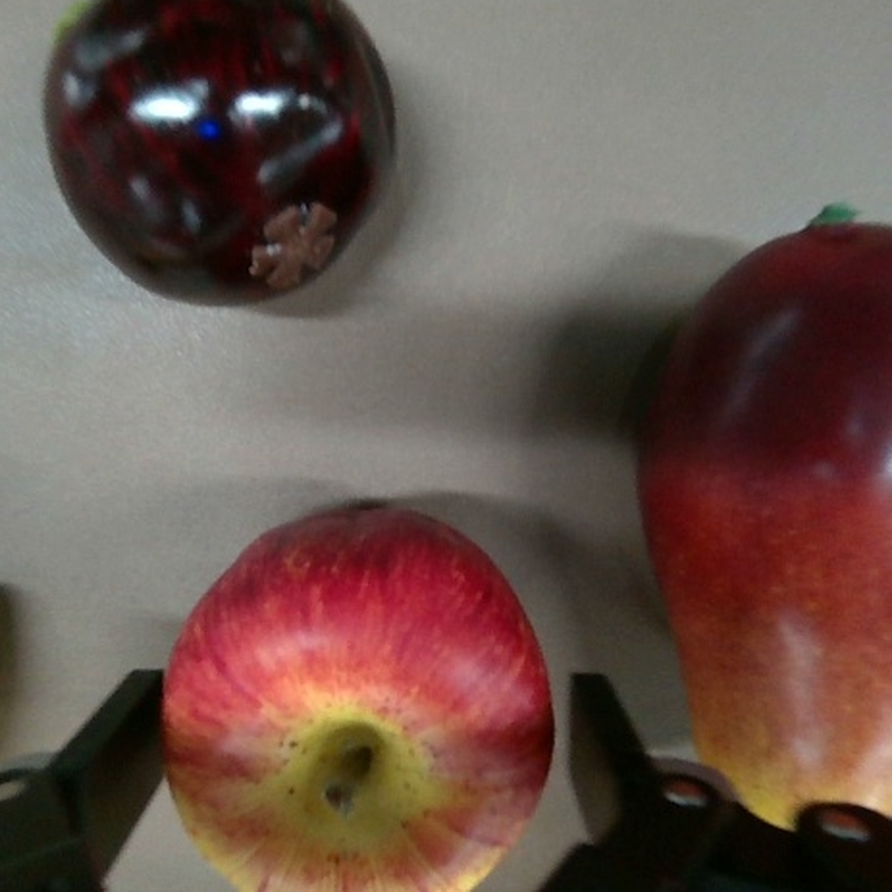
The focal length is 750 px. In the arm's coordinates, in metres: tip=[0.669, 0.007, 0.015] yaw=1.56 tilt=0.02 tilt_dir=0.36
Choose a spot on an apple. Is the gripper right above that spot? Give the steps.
Apple: pixel (355, 700)
Going straight down, the gripper lands at: (367, 720)
Error right in the image ~ 0.002 m
Error up in the image ~ 0.027 m
Image right, in the arm's axes = (cos(yaw), sin(yaw)) = (cos(1.56), sin(1.56)) = (0.011, 1.000)
Image up, in the arm's axes = (-sin(yaw), cos(yaw)) = (-1.000, 0.011)
Move = error right * image right + error up * image up = 0.002 * (0.011, 1.000) + 0.027 * (-1.000, 0.011) = (-0.027, 0.002) m
Goal = tip + move = (0.669, 0.007) + (-0.027, 0.002) = (0.642, 0.009) m
Distance to move = sqrt((-0.027)**2 + 0.002**2) = 0.027 m
Lined up (within 0.02 m)? 0.027 >= 0.02, so no
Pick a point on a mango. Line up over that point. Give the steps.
Mango: pixel (833, 526)
Going straight down, the gripper lands at: (367, 720)
Error right in the image ~ 0.078 m
Error up in the image ~ 0.051 m
Image right, in the arm's axes = (cos(yaw), sin(yaw)) = (cos(1.56), sin(1.56)) = (0.011, 1.000)
Image up, in the arm's axes = (-sin(yaw), cos(yaw)) = (-1.000, 0.011)
Move = error right * image right + error up * image up = 0.078 * (0.011, 1.000) + 0.051 * (-1.000, 0.011) = (-0.050, 0.079) m
Goal = tip + move = (0.669, 0.007) + (-0.050, 0.079) = (0.619, 0.086) m
Distance to move = sqrt((-0.050)**2 + 0.079**2) = 0.093 m
Lined up to begin with (within 0.02 m)? 0.093 >= 0.02, so no
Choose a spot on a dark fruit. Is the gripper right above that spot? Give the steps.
Dark fruit: pixel (218, 130)
Going straight down, the gripper lands at: (367, 720)
Error right in the image ~ -0.018 m
Error up in the image ~ 0.115 m
Image right, in the arm's axes = (cos(yaw), sin(yaw)) = (cos(1.56), sin(1.56)) = (0.011, 1.000)
Image up, in the arm's axes = (-sin(yaw), cos(yaw)) = (-1.000, 0.011)
Move = error right * image right + error up * image up = -0.018 * (0.011, 1.000) + 0.115 * (-1.000, 0.011) = (-0.115, -0.017) m
Goal = tip + move = (0.669, 0.007) + (-0.115, -0.017) = (0.554, -0.010) m
Distance to move = sqrt((-0.115)**2 + (-0.017)**2) = 0.116 m
Lined up (within 0.02 m)? 0.116 >= 0.02, so no
